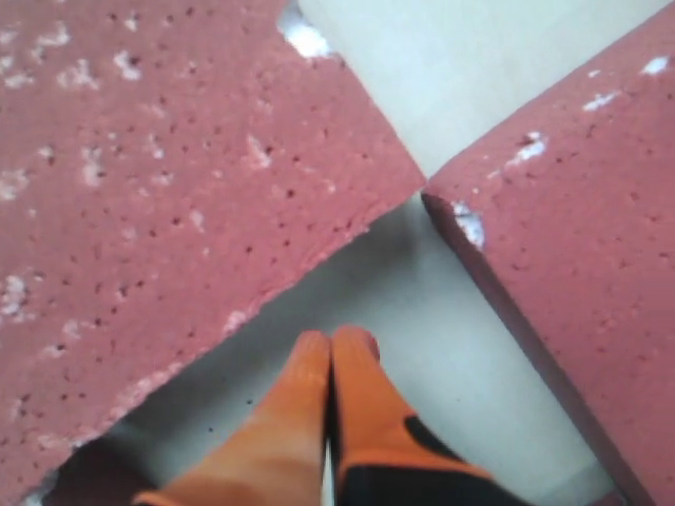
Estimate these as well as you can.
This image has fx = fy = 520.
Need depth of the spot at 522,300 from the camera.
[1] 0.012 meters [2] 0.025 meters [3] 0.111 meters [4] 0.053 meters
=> [3]
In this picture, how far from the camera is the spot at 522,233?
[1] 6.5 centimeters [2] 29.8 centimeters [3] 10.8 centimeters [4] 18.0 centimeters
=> [3]
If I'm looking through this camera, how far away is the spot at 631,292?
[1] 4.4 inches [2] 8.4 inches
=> [1]
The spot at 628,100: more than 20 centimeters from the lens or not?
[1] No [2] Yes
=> [1]
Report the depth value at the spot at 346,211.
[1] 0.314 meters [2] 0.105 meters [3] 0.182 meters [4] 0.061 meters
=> [2]
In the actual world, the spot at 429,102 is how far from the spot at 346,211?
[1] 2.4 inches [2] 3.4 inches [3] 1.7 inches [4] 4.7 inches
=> [1]
